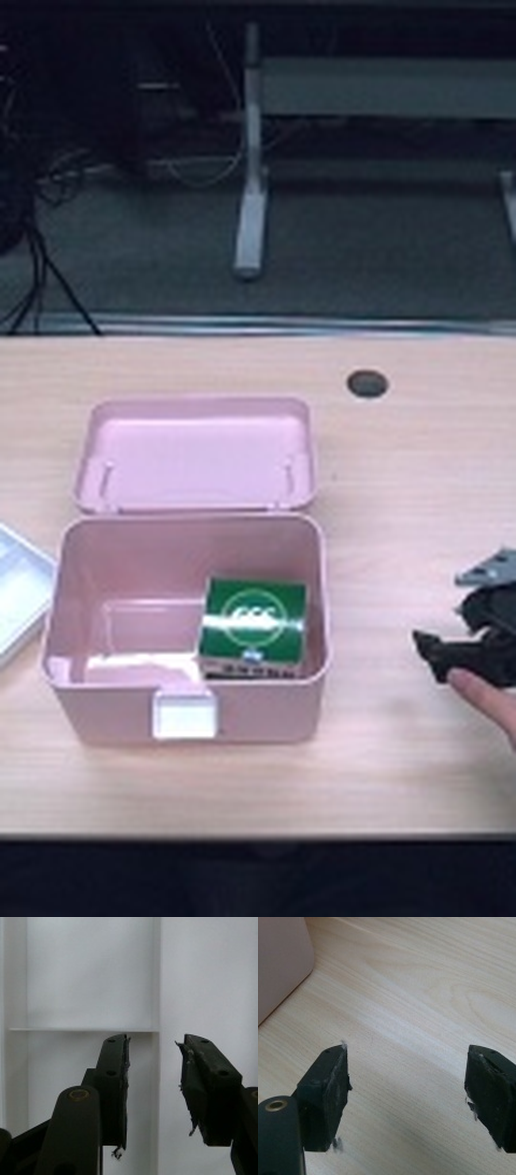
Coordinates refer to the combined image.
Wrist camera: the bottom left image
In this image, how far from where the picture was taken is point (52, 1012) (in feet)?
0.495

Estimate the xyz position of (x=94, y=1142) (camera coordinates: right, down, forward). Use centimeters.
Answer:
(-0.8, 2.1, 5.6)

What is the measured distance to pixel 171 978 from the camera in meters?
0.152

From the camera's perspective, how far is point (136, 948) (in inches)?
5.86

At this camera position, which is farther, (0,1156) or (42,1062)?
(42,1062)

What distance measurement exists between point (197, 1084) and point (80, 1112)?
0.126 feet

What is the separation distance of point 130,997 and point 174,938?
1.69 inches

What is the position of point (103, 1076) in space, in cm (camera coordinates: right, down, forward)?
(-0.8, 0.9, 7.7)

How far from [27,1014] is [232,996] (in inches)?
4.87

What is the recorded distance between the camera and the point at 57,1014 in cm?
15.1

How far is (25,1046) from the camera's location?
0.483ft

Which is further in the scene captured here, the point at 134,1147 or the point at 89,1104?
the point at 134,1147

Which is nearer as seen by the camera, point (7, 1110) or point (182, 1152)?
point (7, 1110)

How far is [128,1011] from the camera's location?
0.152 metres

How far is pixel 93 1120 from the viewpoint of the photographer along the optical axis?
2.46 inches

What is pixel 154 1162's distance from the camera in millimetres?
157

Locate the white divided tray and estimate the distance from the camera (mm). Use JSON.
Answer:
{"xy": [86, 973], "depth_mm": 149}

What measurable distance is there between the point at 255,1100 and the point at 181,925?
4.59 inches
